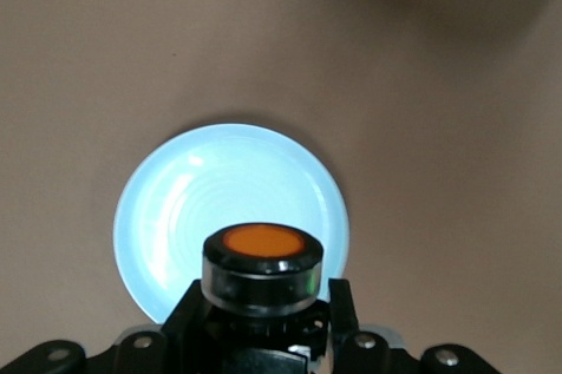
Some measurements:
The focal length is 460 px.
**Question:** How about the orange switch, does it exceed 10 millimetres across?
**Answer:** Yep.

**Question:** Along the viewing direction, how far away is the orange switch, in mm?
**Answer:** Roughly 124 millimetres from the viewpoint.

